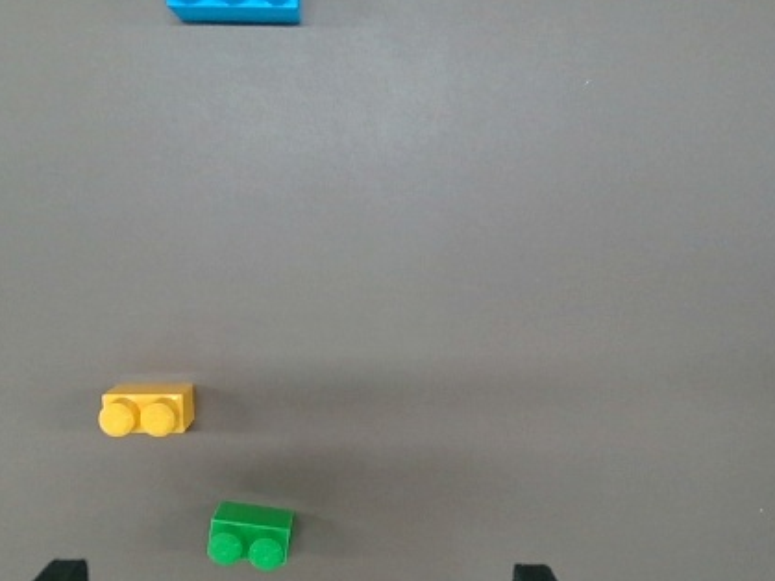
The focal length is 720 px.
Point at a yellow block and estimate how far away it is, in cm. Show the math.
Location: (156, 409)
Edges: (102, 409), (193, 409)
Span in pixels = 193 − 102 = 91 px
Actual span ≈ 6.6 cm
Distance from the camera = focal length × actual span / span in pixels = 720 × 6.6 / 91 = 52.2 cm
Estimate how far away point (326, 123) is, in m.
0.559
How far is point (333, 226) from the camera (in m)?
0.569
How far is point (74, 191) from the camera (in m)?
0.565
